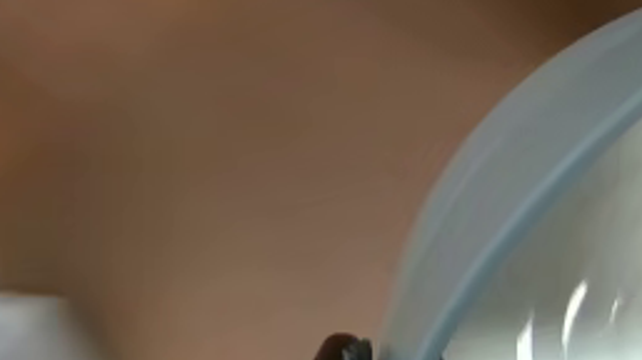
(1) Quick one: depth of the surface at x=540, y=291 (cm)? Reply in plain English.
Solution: Seen from the camera, the surface at x=540, y=291 lies at a depth of 12.3 centimeters.
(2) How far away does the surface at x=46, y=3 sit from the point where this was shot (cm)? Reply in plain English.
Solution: The surface at x=46, y=3 is at a depth of 26.8 centimeters.
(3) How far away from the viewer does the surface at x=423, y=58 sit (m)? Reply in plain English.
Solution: The surface at x=423, y=58 sits 0.237 meters from the camera.
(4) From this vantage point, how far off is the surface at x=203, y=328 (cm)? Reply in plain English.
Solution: The distance from the camera to the surface at x=203, y=328 is 27.0 centimeters.
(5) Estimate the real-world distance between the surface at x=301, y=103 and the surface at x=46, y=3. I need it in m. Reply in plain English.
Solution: Measured point to point, the surface at x=301, y=103 and the surface at x=46, y=3 are 0.093 meters apart.
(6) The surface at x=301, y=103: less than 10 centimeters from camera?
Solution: No
